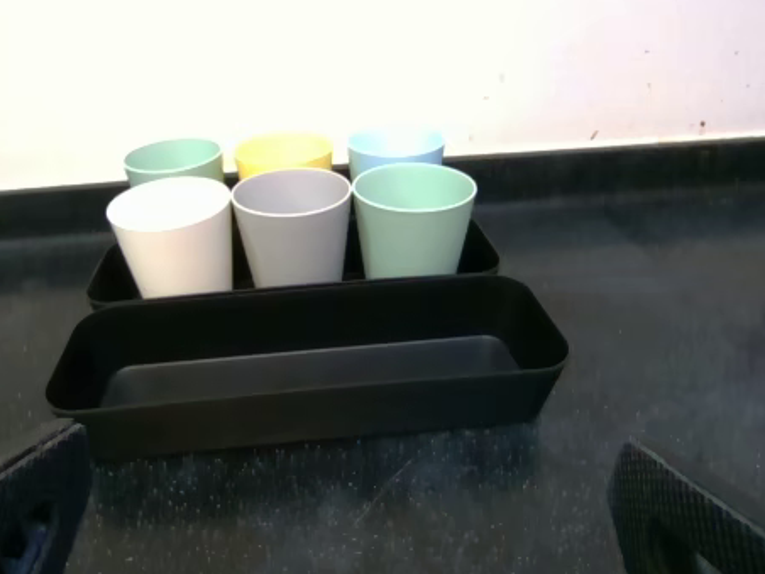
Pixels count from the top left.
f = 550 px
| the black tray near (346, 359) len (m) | 0.270 |
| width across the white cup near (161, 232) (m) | 0.068 |
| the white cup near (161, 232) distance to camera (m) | 0.322 |
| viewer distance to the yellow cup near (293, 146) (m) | 0.468 |
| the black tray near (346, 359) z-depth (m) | 0.347 |
